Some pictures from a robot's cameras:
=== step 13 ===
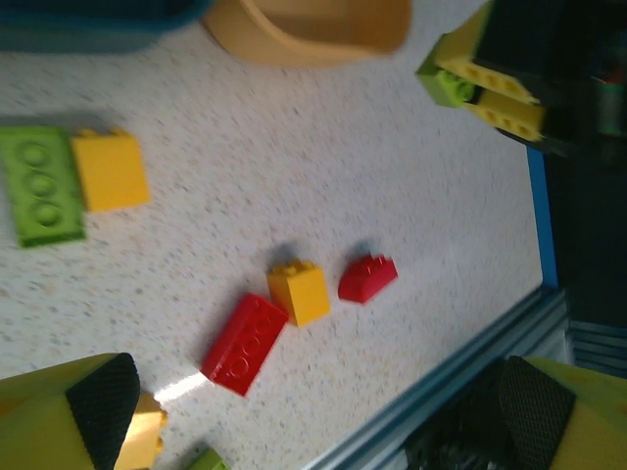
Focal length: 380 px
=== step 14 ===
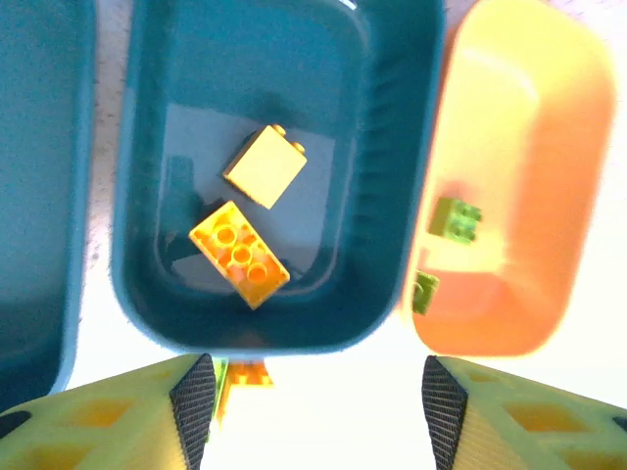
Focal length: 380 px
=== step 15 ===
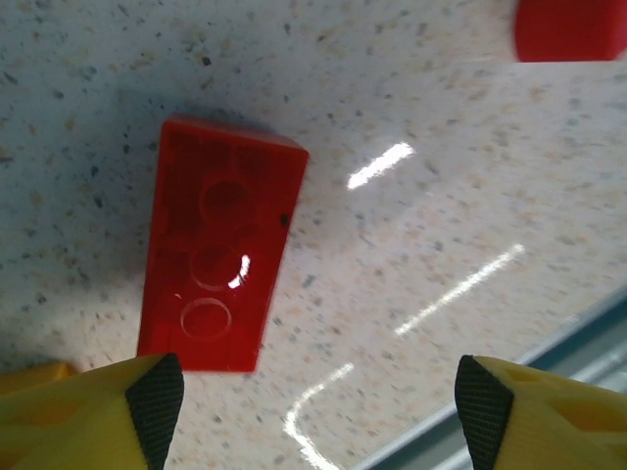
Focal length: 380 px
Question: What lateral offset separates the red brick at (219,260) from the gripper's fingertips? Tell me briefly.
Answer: Just about 2.4 cm to the left.

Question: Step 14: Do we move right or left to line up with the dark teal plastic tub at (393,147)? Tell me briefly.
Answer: Hmm, right.

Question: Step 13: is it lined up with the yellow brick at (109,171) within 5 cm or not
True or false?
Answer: false

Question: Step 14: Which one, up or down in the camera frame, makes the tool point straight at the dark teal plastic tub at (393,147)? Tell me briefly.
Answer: Should be up.

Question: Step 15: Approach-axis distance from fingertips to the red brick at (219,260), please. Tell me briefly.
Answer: Roughly 1.1 cm ahead of the tips.

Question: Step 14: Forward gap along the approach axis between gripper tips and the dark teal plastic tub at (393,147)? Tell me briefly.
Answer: Approx. 18.2 cm.

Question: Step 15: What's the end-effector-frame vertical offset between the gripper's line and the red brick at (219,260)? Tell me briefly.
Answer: Jog 2.6 cm up.

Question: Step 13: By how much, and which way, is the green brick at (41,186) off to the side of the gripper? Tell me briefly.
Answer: Roughly 15.0 cm to the left.

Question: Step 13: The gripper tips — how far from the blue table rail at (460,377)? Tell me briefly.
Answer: It's 41.4 cm.

